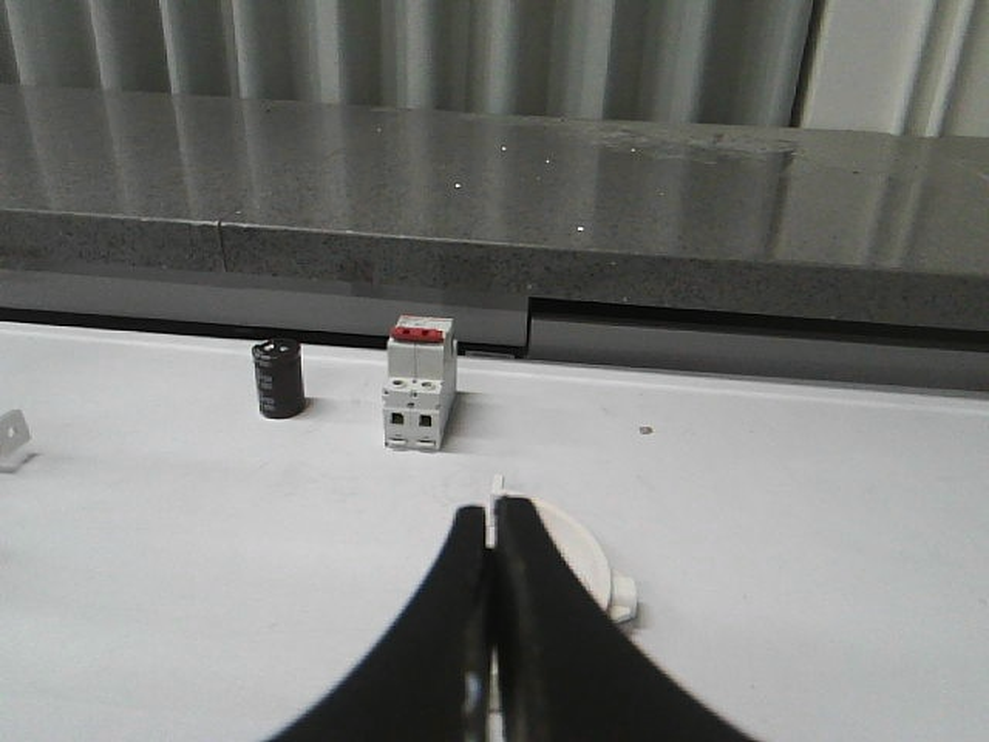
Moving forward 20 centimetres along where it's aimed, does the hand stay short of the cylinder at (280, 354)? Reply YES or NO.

YES.

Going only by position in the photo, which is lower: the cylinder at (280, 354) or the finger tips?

In the photo, the finger tips appear lower than the cylinder at (280, 354).

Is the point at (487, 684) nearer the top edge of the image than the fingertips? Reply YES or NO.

NO.

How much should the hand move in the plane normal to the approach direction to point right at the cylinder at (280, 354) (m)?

You'd move 0.141 metres left and 0.103 metres down.

